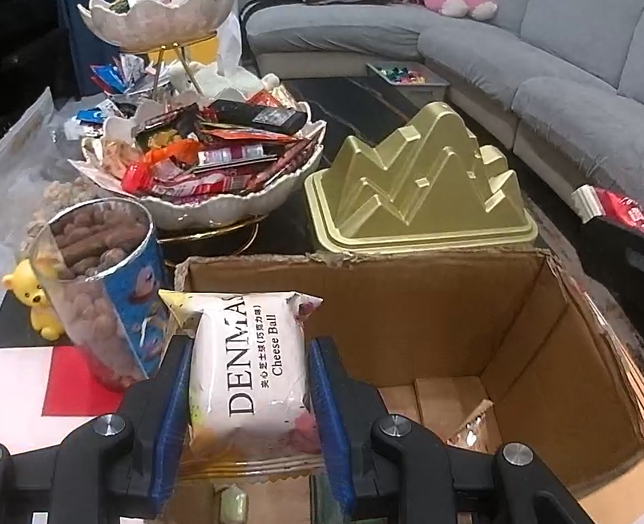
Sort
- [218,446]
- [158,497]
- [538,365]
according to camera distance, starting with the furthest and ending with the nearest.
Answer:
[538,365] → [218,446] → [158,497]

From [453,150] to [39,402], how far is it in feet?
1.364

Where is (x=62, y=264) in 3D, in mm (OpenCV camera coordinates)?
(-202, 4, 283)

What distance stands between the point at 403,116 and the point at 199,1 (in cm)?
50.4

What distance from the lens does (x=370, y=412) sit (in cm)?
8.5

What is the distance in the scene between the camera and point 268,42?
5.216 feet

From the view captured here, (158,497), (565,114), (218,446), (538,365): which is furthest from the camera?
(565,114)

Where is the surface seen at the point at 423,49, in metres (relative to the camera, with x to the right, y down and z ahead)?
(0.472, -0.899, 1.607)

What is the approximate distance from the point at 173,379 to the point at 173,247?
1.249ft

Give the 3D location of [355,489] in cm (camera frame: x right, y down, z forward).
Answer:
(0.7, 4.0, 6.6)

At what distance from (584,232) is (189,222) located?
0.326m

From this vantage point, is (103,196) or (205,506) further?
(103,196)

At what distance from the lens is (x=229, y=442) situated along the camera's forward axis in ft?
0.294

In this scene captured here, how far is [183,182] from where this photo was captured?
38.0cm

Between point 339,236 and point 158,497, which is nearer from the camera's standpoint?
point 158,497

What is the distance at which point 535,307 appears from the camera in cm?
26.0

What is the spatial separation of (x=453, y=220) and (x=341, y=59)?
1589 mm

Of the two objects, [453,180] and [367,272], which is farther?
[453,180]

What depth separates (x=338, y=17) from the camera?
5.257 ft

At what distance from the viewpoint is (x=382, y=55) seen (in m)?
1.683

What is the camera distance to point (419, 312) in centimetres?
26.7

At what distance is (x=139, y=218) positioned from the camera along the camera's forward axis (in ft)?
0.946

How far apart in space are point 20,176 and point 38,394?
231mm
